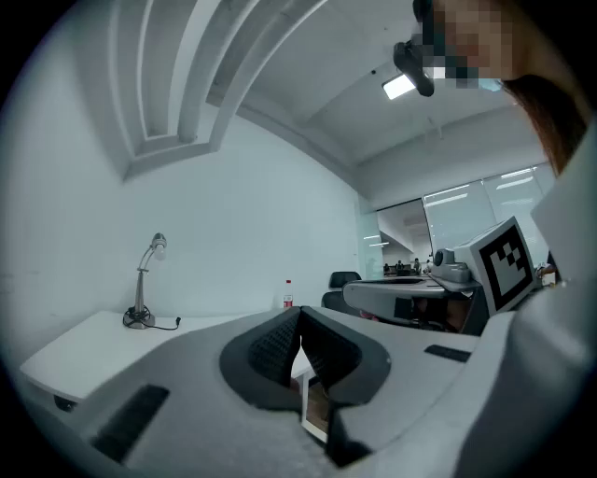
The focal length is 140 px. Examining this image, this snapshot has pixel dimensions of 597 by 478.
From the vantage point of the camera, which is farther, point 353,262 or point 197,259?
point 353,262

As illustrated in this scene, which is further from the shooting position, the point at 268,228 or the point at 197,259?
the point at 268,228

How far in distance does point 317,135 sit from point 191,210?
2.21 m

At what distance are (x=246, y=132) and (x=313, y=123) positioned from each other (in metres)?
1.57

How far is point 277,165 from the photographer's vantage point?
120.0 cm

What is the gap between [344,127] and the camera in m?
2.06

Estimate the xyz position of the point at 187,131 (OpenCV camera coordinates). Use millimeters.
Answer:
(-731, -699, 635)

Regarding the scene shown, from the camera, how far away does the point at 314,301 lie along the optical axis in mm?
1223

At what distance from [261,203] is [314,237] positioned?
0.60 meters

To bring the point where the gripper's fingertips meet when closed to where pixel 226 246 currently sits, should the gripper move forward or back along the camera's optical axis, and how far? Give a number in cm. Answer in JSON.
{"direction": "forward", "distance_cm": 71.5}

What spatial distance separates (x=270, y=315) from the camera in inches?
3.61

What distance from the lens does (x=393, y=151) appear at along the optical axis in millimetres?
2314

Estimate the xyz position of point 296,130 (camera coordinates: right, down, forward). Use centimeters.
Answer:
(-4.7, -153.2, 170.5)

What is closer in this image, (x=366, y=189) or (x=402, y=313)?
(x=402, y=313)

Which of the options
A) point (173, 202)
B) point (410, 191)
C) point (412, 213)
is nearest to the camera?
point (173, 202)

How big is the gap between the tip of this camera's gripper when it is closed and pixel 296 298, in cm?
108.2

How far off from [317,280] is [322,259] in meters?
0.22

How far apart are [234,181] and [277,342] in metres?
1.07

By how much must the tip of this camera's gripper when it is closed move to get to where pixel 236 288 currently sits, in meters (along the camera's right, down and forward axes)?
(-0.406, 0.260, 0.711)

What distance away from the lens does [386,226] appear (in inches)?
125.31

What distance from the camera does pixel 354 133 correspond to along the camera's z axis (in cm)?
217.3

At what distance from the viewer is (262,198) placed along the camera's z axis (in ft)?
3.45

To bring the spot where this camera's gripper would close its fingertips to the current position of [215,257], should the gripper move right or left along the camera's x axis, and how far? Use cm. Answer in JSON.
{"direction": "left", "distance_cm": 51.2}

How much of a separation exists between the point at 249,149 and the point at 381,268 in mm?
2650

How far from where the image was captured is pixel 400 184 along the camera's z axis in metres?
2.21

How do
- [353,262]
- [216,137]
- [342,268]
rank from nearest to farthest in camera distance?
[216,137]
[342,268]
[353,262]

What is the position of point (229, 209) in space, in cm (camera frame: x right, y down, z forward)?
(-46.8, -19.2, 87.0)
